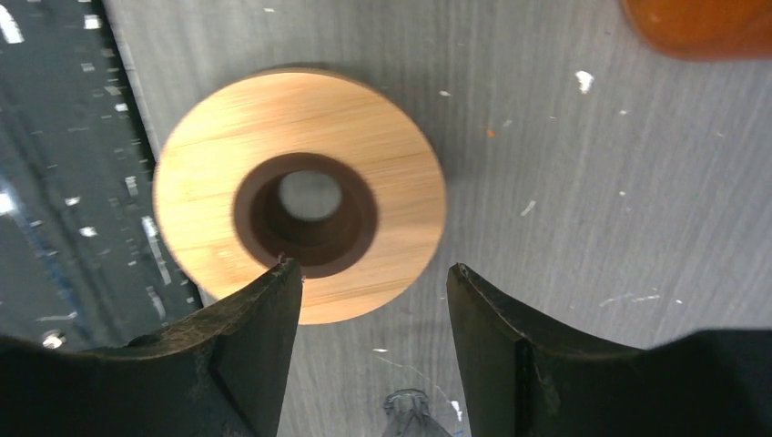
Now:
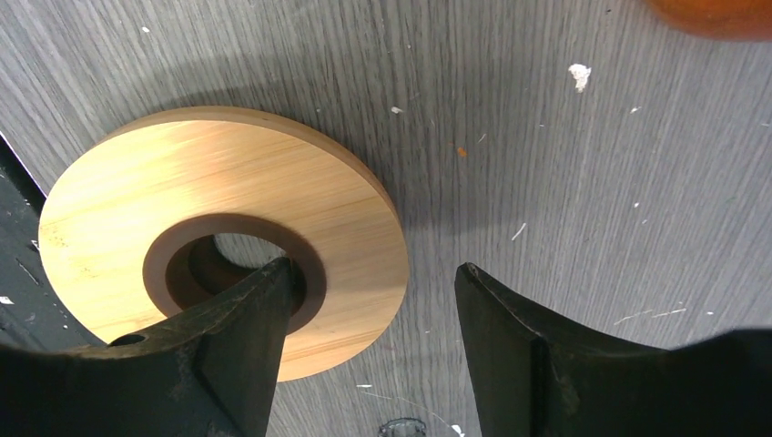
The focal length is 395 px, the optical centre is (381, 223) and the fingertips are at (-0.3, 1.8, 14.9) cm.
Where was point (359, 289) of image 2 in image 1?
[402, 235]
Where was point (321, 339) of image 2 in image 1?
[361, 282]
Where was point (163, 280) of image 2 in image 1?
[247, 209]
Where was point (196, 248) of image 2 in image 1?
[273, 188]
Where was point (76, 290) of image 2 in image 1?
[175, 211]
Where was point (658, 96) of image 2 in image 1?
[641, 103]
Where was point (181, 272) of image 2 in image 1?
[258, 207]
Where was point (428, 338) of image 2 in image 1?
[442, 304]
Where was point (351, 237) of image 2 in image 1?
[404, 185]
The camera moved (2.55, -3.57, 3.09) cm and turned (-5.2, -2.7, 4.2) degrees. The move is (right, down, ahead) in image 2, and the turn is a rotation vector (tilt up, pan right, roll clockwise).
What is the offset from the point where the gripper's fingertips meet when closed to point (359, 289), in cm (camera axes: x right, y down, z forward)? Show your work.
In image 1: (402, 235)
Lens distortion: small
Corrected for the turn = (402, 235) rotated by (5.2, 2.7, -4.2) degrees = (420, 197)
Shift in y = 197 - 289 = -92 px
Pixels from centre = 197 - 223 = -26 px
Depth = (focal length × move down - pixels from centre × move ahead) / shift = (395 × (-3.57) - (-26) × 3.09) / (-92) = (-1410.15 - (-80.34)) / (-92) = -1329.81 / (-92) = 14.5 cm
Right of the camera = (x - centre x) × depth / focal length = (359 - 381) × 14.5 / 395 = -0.8 cm
Down from the camera = (y - centre y) × depth / focal length = (289 - 223) × 14.5 / 395 = 2.4 cm
Offset = (right, down, depth) - fingertips = (-0.8, 2.4, 14.5) - (-0.3, 1.8, 14.9) = (-0.5, 0.6, -0.4) cm
If I closed now, would that point be between the fingertips? yes
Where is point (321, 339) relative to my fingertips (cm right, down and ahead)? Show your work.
In image 1: (361, 282)
Lens distortion: small
Corrected for the turn = (361, 282) rotated by (5.2, 2.7, -4.2) degrees = (383, 246)
Shift in y = 246 - 339 = -93 px
Pixels from centre = 246 - 223 = 23 px
Depth = (focal length × move down - pixels from centre × move ahead) / shift = (395 × (-3.57) - 23 × 3.09) / (-93) = (-1410.15 - 71.07) / (-93) = -1481.22 / (-93) = 15.9 cm
Right of the camera = (x - centre x) × depth / focal length = (321 - 381) × 15.9 / 395 = -2.4 cm
Down from the camera = (y - centre y) × depth / focal length = (339 - 223) × 15.9 / 395 = 4.7 cm
Offset = (right, down, depth) - fingertips = (-2.4, 4.7, 15.9) - (-0.3, 1.8, 14.9) = (-2.1, 2.9, 1.0) cm
If I closed now, would that point be between the fingertips? no
